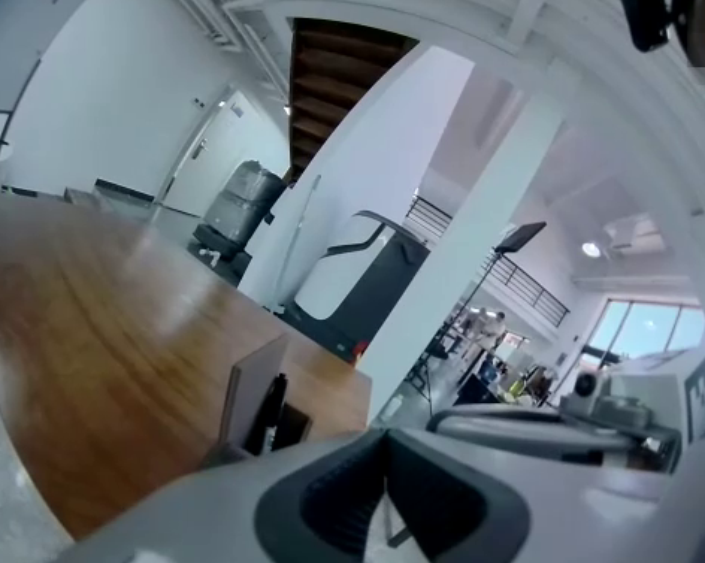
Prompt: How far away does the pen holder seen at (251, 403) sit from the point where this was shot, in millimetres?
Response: Its depth is about 143 mm.

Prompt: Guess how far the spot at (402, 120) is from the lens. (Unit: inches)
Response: About 65.3 in.

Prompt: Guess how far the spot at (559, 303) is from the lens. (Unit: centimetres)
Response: Roughly 541.2 cm from the viewpoint.

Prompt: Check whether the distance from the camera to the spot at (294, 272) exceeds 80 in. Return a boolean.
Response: False

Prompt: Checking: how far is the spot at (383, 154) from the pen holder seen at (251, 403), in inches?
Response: About 78.3 in apart.

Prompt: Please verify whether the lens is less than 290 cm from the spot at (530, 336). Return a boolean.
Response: False

